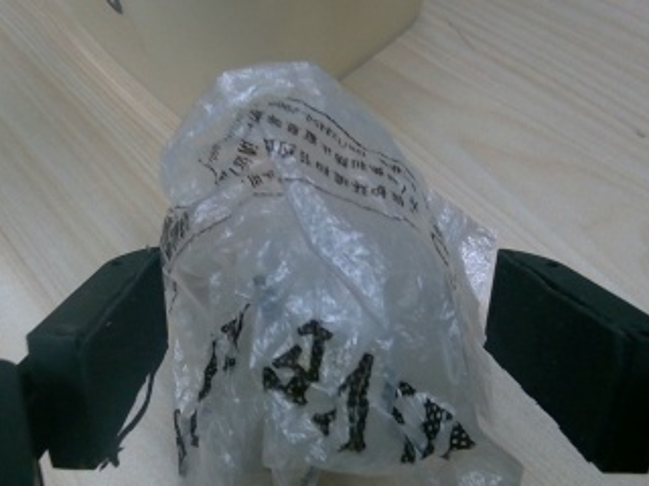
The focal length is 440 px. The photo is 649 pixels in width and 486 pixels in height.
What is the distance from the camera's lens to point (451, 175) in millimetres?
184

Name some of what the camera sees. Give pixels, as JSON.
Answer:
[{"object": "bag", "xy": [305, 252]}]

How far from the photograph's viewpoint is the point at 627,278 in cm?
16.9

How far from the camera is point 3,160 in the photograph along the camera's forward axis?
174 millimetres

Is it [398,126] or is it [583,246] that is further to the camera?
[398,126]

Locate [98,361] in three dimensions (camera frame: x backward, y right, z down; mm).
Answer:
(-64, -34, 18)

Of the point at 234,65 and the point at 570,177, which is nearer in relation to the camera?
the point at 234,65

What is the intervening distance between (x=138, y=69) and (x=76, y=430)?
6.56 inches

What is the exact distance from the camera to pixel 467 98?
0.667 ft

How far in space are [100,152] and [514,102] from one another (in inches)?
7.20

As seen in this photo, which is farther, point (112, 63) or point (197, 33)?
point (112, 63)

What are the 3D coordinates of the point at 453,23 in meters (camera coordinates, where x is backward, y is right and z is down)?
(-0.226, 0.064, -0.110)

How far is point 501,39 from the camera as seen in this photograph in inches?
8.74

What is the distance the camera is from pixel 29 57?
0.656ft

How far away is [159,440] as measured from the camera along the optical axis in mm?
132

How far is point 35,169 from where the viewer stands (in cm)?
17.3

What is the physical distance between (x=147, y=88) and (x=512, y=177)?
163 millimetres

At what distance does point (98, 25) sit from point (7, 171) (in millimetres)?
77
